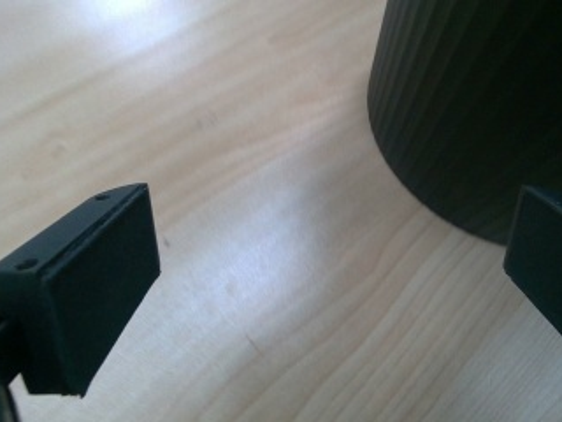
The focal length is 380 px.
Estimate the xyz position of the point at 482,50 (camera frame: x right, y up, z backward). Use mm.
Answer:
(74, 59, -133)

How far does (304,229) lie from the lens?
0.219m

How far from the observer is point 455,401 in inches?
7.17

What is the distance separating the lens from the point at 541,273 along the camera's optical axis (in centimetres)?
8.2

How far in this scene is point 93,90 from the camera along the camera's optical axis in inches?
10.12

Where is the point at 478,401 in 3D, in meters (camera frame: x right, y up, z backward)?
(0.099, -0.095, -0.182)

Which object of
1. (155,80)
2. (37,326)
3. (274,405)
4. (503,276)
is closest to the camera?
(37,326)

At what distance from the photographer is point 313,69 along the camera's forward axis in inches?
10.54

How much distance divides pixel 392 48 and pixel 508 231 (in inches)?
4.54

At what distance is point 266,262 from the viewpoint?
210mm

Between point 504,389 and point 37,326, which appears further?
point 504,389

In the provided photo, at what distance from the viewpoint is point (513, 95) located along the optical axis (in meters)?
0.134

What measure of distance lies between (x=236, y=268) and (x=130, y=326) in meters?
0.059

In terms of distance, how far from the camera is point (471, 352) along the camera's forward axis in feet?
0.627

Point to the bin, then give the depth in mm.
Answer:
(534,97), 129 mm

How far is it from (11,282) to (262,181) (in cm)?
17.4

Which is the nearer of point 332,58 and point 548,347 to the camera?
point 548,347

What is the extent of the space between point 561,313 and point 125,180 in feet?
0.719
